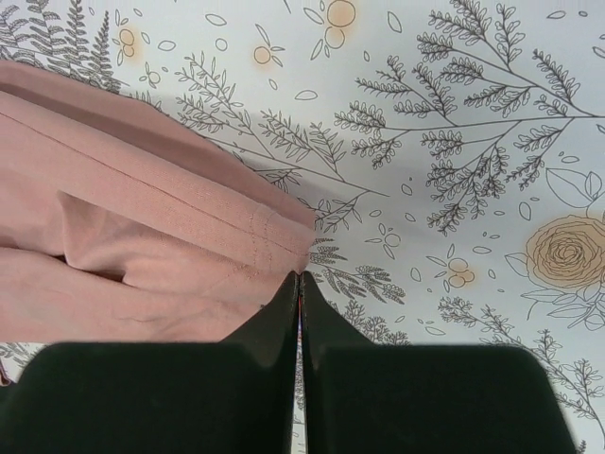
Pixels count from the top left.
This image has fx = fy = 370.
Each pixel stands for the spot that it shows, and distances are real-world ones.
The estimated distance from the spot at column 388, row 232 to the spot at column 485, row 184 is 53 mm.
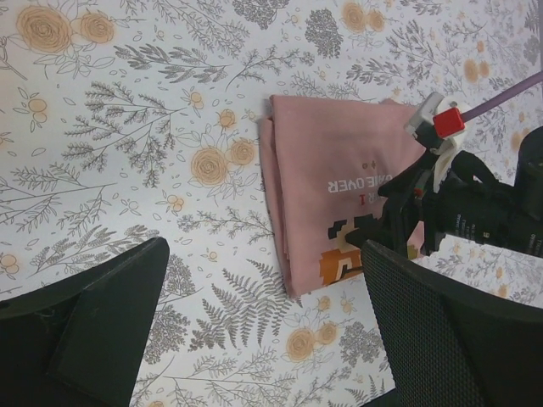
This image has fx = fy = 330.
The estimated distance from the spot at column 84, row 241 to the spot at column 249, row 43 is 267 mm.
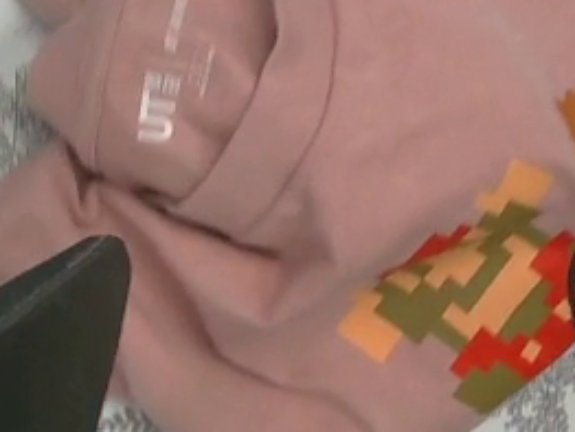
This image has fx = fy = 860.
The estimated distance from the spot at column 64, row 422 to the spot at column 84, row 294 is 19 mm.
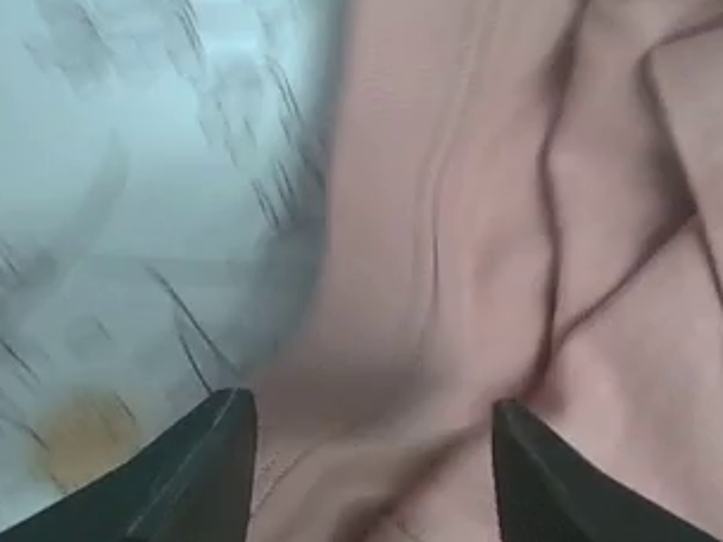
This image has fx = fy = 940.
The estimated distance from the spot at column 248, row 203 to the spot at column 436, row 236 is 33 mm.
